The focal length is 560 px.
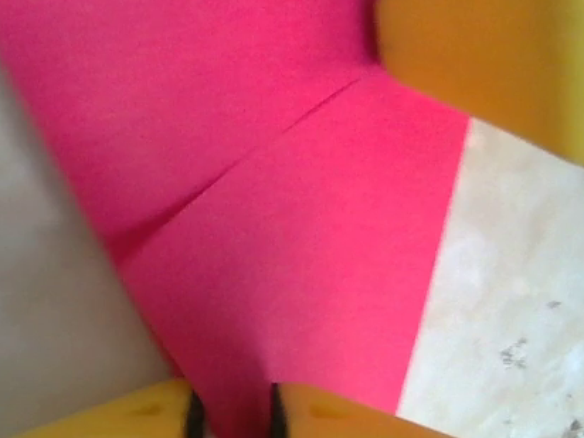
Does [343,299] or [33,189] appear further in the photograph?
[343,299]

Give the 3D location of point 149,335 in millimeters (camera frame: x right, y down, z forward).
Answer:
(-23, 19, 89)

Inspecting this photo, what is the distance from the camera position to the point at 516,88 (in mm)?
77

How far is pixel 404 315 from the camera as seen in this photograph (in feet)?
0.382

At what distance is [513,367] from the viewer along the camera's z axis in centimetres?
13.8

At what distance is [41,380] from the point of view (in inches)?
3.20

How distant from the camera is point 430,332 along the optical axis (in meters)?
0.122

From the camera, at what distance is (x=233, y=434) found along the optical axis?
0.098 meters

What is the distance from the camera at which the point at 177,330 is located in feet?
0.297

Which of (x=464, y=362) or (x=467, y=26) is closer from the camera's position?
(x=467, y=26)

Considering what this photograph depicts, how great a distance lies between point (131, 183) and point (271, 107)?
27 mm

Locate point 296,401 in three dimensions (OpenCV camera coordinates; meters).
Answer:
(0.001, 0.027, 0.082)

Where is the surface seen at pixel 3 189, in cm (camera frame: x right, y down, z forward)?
(-4.0, -0.4, 7.4)

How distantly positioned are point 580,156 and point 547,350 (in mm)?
85

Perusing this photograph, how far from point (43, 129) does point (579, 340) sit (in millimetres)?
138

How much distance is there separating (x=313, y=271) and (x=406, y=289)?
0.076 feet

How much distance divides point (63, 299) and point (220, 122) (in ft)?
0.120

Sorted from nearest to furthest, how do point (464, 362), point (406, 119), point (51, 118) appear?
point (51, 118) → point (406, 119) → point (464, 362)

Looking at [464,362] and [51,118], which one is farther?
[464,362]

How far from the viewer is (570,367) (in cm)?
15.0

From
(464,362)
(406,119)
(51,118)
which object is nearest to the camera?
(51,118)

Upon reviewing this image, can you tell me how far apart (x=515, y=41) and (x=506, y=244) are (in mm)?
64

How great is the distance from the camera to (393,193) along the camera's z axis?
0.358ft
